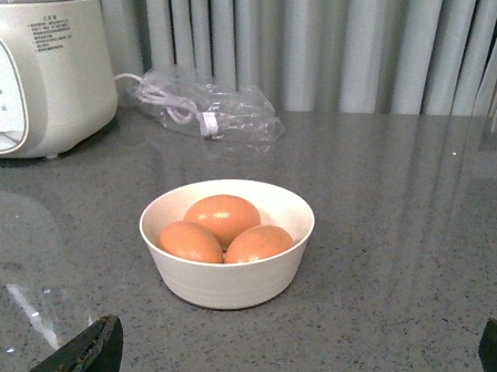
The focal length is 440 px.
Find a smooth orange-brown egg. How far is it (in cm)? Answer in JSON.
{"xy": [186, 240], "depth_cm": 28.7}
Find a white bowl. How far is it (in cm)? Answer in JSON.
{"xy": [226, 287], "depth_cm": 27.1}
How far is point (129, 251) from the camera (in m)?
0.354
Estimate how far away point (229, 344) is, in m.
0.267
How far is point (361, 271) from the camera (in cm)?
33.4
